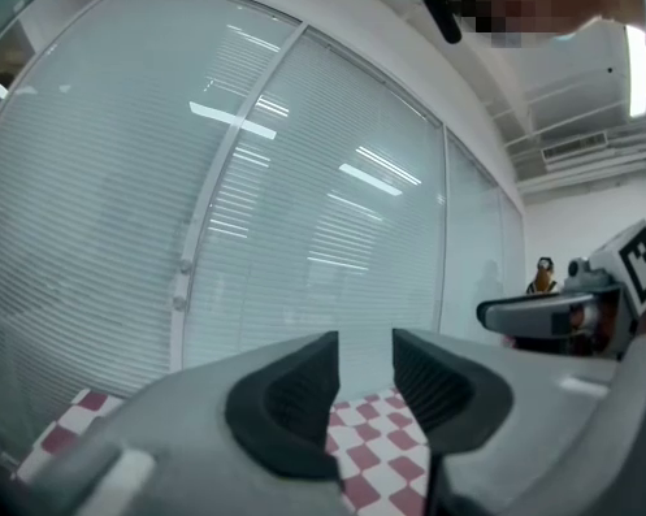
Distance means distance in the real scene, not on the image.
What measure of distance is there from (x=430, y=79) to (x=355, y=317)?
1.82 m

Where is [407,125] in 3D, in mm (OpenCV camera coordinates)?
(463, -761, 898)

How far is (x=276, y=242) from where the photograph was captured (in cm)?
61.7

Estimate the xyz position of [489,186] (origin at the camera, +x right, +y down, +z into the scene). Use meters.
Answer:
(1.570, -0.663, 1.374)

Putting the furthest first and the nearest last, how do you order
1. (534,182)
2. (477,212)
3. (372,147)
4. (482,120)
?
(534,182) → (482,120) → (477,212) → (372,147)

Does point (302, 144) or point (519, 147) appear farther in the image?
point (519, 147)

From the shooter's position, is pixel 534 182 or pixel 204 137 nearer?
pixel 204 137

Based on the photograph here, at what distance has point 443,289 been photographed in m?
0.96

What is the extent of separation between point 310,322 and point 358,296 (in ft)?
0.67

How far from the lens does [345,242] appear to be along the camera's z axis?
71.8 centimetres

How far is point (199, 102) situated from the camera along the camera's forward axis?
0.48 meters

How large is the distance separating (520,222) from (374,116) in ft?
8.91

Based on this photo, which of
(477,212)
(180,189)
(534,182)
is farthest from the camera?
(534,182)

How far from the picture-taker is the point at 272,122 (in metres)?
0.59

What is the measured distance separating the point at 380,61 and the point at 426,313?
1.50 metres

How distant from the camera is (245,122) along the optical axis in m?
0.55

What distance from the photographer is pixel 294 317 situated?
0.64m

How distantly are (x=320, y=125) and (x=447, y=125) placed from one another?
111.7 centimetres

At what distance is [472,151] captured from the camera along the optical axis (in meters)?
1.23

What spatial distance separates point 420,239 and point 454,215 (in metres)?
0.41

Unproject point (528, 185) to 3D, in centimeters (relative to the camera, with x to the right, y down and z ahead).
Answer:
(295.5, -100.6, 177.6)

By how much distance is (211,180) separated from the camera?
0.51 metres
